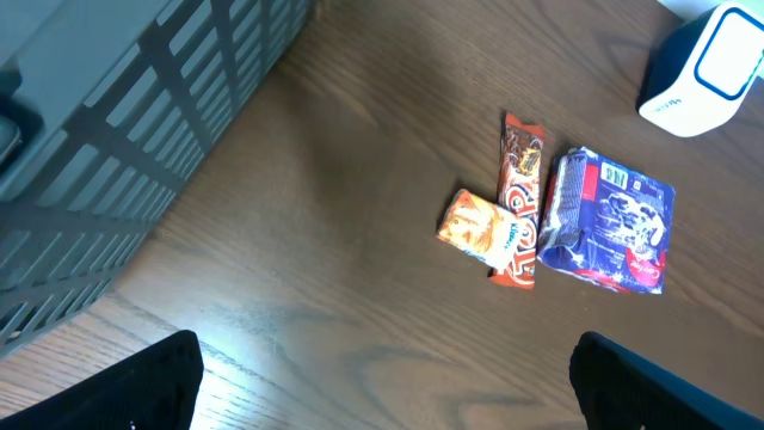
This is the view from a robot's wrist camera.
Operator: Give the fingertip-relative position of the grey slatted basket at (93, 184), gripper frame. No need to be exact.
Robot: 130 mm left, 9 mm up, 90 mm forward
